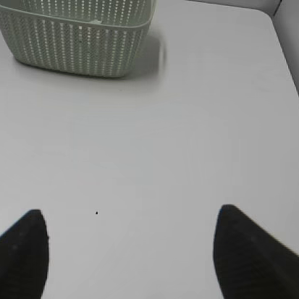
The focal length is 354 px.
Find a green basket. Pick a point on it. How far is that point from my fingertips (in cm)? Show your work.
Where the fingertips would meet: pixel (133, 234), depth ~ 12.1 cm
Green basket: pixel (77, 32), depth ~ 43.1 cm
Forward = object depth - fingertip depth = 43.1 - 12.1 = 31.0 cm
Right of the fingertips ~ -7.1 cm
Down from the fingertips ~ -17.9 cm
Straight-line distance = sqrt(forward**2 + right**2 + down**2) = sqrt(31.0**2 + (-7.1)**2 + (-17.9)**2) = 36.5 cm
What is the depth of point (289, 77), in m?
0.547
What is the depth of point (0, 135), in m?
0.415
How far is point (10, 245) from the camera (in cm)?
9.1
